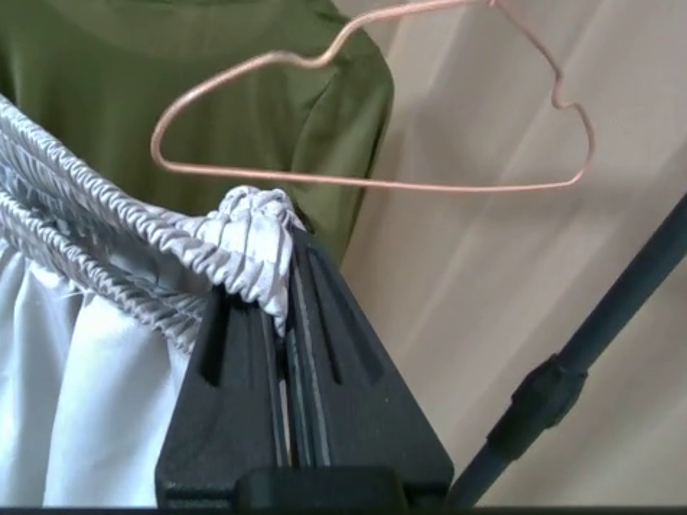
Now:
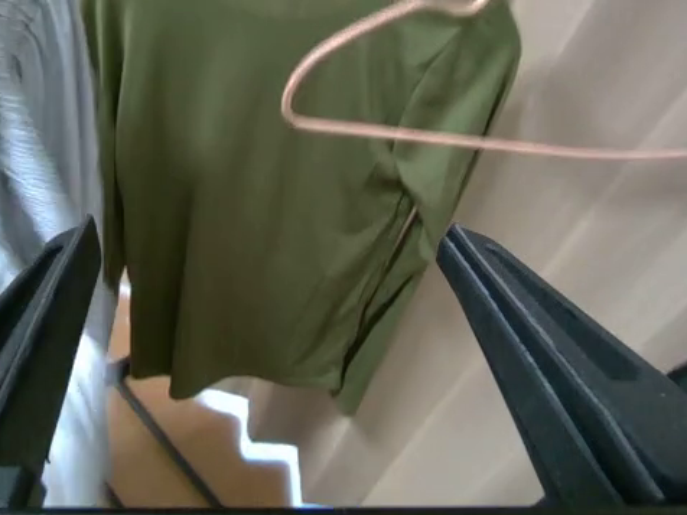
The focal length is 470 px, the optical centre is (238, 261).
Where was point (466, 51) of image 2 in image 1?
[348, 88]
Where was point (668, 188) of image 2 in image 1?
[528, 207]
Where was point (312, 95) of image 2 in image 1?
[209, 132]
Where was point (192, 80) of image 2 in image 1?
[87, 121]
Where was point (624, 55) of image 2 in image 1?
[481, 92]
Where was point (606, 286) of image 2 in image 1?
[489, 296]
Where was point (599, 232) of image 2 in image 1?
[479, 248]
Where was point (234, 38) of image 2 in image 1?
[126, 80]
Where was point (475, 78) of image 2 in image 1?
[358, 112]
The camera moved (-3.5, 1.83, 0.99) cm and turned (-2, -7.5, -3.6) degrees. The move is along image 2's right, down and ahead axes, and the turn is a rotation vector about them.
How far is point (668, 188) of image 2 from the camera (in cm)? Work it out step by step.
In image 1: (528, 207)
Lens distortion: too large to triangulate
Depth by eye: about 45.1 cm
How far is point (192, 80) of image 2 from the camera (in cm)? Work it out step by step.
In image 1: (87, 121)
Lens distortion: small
Without the rotation = (87, 121) rotated by (2, 7.5, 3.6) degrees = (160, 100)
Parallax in x = 160 - 192 = -32 px
Pixels from centre = 160 - 238 = -78 px
Depth = (focal length * move right - pixels from centre * move ahead) / parallax = (470 * (-3.5) - (-78) * 0.99) / (-32) = (-1645 - (-77.22)) / (-32) = -1567.78 / (-32) = 49.0 cm
